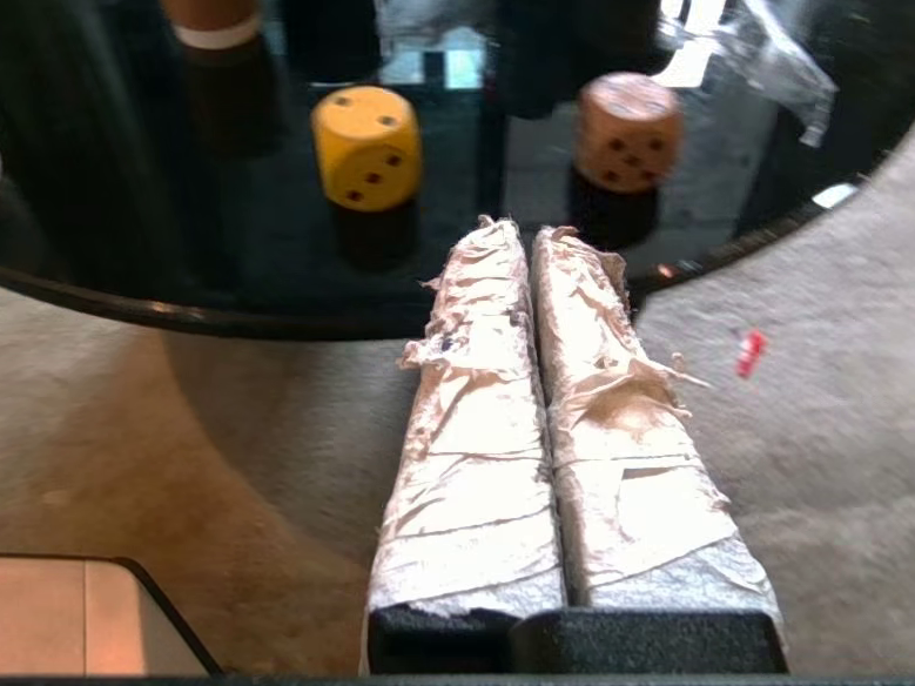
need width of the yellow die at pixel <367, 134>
5.4 cm

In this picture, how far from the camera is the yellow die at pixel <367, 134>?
38.4 cm

